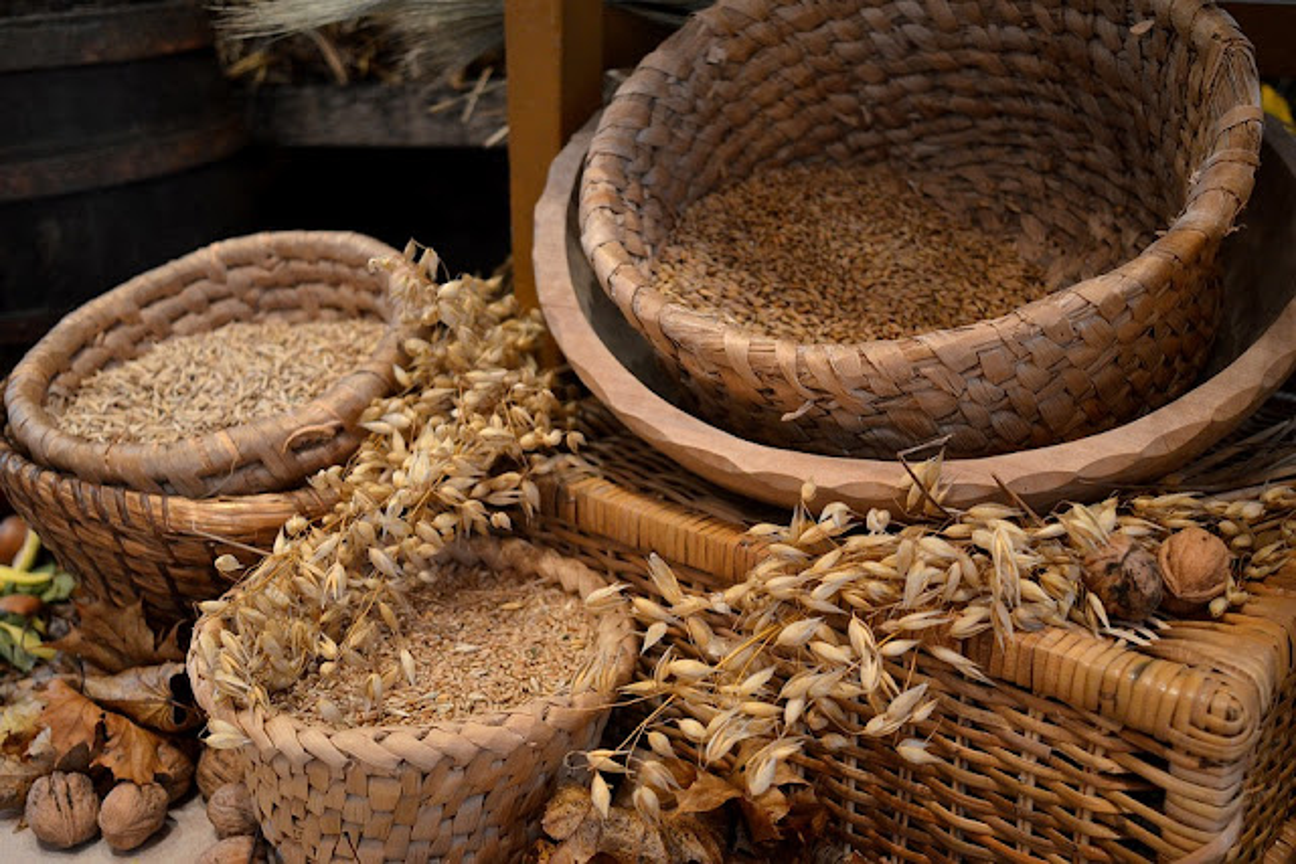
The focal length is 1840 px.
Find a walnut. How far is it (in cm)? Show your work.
Position in the image: (1193, 569)
Endpoints: (1185, 614), (1201, 529)
Size in pixels = √((1201 − 1185)² + (614 − 529)²) = 86 px
Physical size ≈ 3.8 cm
Depth = focal length × physical size ÷ size in pixels = 1840 × 3.8 ÷ 86 = 81.3 cm
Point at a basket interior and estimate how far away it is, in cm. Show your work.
Position in the image: (219, 304)
Endpoints: (69, 340), (381, 276)
Size in pixels = √((381 − 69)² + (340 − 276)²) = 318 px
Physical size ≈ 19.7 cm
Depth = focal length × physical size ÷ size in pixels = 1840 × 19.7 ÷ 318 = 114.0 cm
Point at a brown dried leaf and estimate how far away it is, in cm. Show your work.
Position in the image: (118, 638)
Endpoints: (53, 642), (183, 652)
Size in pixels = √((183 − 53)² + (652 − 642)²) = 130 px
Physical size ≈ 7.2 cm
Depth = focal length × physical size ÷ size in pixels = 1840 × 7.2 ÷ 130 = 101.9 cm
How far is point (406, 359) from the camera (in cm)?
102.8
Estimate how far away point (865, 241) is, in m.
1.049
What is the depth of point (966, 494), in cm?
83.7
